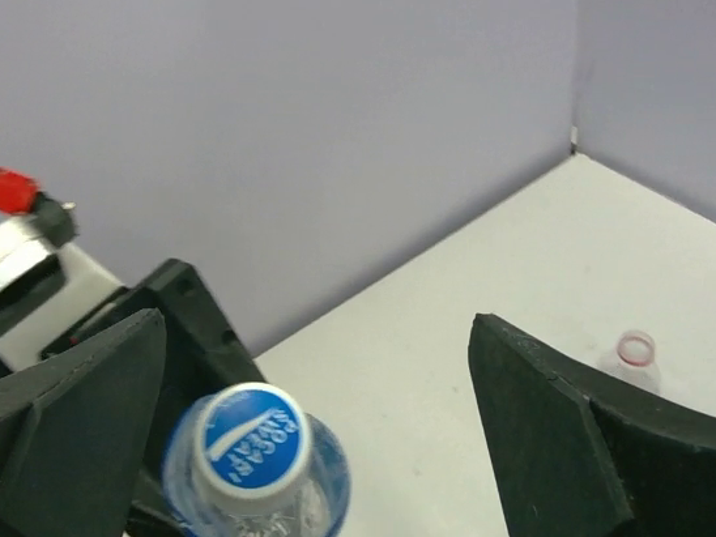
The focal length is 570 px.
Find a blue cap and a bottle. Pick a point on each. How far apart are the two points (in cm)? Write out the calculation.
Blue cap: pixel (251, 425), depth ~ 18.8 cm
Bottle: pixel (255, 472), depth ~ 18.0 cm
Offset in the image plane ~ 1.3 cm
Depth offset = 18.8 - 18.0 = 0.8 cm
Distance = sqrt(offset in the image plane**2 + depth offset**2) = sqrt(1.3**2 + 0.8**2) = 1.5 cm
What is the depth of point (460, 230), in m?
0.928
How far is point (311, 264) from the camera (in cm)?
81.8
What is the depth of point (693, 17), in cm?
69.1
